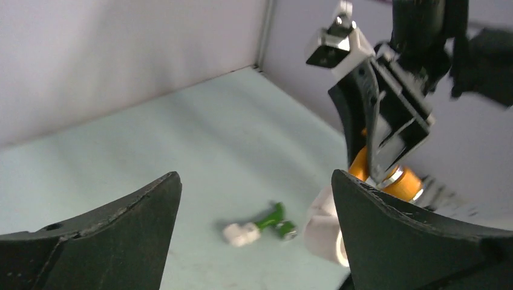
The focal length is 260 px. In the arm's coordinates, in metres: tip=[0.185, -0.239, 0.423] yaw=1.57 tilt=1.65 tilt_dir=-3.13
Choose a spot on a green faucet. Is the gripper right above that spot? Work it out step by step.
Green faucet: at (271, 217)
Going straight down, the gripper lands: below the picture
Error right in the picture ≈ 0.114 m
Error up in the picture ≈ 0.191 m
Picture right, in the arm's axes = (cos(yaw), sin(yaw)) = (cos(1.57), sin(1.57)) = (0.001, 1.000)
Picture up, in the arm's axes = (-sin(yaw), cos(yaw)) = (-1.000, 0.001)
Move = error right · picture right + error up · picture up = 0.114 · (0.001, 1.000) + 0.191 · (-1.000, 0.001) = (-0.191, 0.114) m
New position = tip + move = (0.185, -0.239) + (-0.191, 0.114) = (-0.006, -0.125) m
Length of the move = √((-0.191)² + 0.114²) = 0.222 m
Lined up (within 0.02 m)? 0.222 ≥ 0.02, so no
